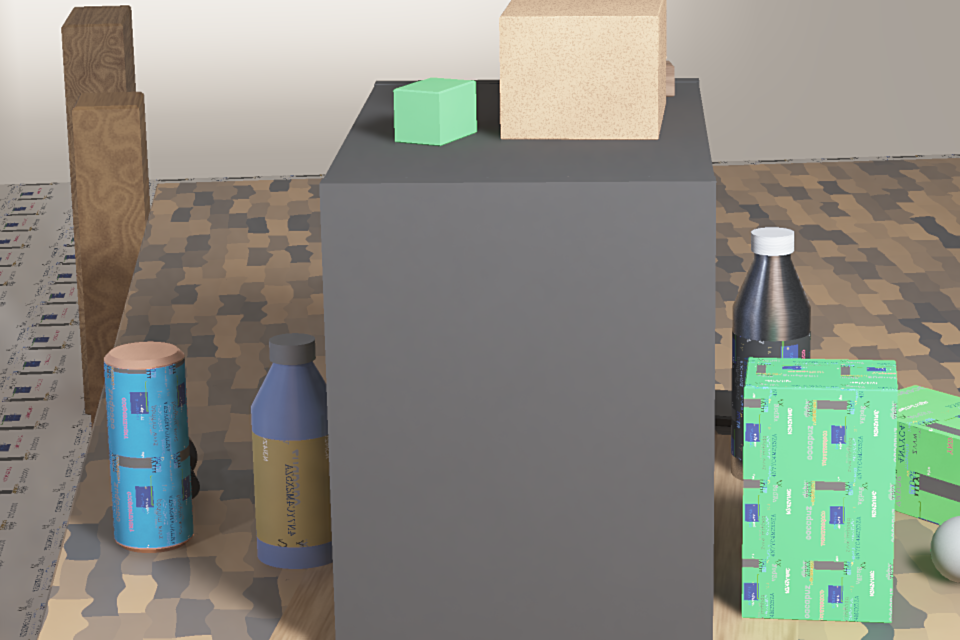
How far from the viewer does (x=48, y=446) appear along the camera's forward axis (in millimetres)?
4165

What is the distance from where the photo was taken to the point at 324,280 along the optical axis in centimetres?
143.6

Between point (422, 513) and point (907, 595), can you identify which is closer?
point (422, 513)

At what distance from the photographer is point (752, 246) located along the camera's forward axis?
176.2cm

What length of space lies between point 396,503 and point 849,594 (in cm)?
28.7

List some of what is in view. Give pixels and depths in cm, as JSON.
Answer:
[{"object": "box", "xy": [819, 489], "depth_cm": 151.5}, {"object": "bottle", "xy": [292, 458], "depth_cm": 161.9}]

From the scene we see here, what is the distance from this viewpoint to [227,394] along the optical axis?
2.021 metres

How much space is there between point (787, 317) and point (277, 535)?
0.393 m

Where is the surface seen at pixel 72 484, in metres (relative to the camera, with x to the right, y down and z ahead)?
(-0.646, 0.261, 3.975)

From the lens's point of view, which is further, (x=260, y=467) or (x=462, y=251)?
(x=260, y=467)

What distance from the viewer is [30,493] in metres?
3.936

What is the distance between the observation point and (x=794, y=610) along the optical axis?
153.7 cm

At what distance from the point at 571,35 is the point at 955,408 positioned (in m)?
0.419

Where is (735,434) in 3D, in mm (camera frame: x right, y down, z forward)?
(183, 82, 1792)

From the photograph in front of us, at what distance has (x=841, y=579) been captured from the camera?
60.16 inches

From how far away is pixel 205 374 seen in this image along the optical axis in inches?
81.79

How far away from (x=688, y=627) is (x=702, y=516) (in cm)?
7.0
